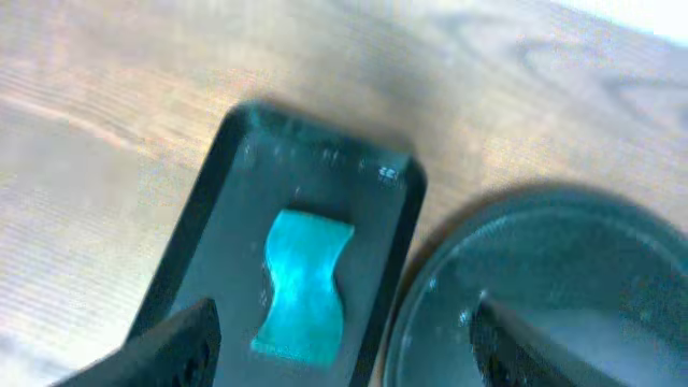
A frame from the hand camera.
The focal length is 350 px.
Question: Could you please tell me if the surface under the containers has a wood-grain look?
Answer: Yes, it does.

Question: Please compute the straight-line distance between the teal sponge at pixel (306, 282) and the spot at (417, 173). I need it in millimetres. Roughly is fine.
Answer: 135 mm

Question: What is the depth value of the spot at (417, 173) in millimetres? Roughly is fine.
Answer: 313 mm

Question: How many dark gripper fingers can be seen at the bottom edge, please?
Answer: Two gripper fingers.

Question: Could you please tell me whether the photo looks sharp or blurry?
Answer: The photo looks blurry, with soft edges throughout.

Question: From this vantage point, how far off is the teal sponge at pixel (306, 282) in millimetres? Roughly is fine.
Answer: 289 mm

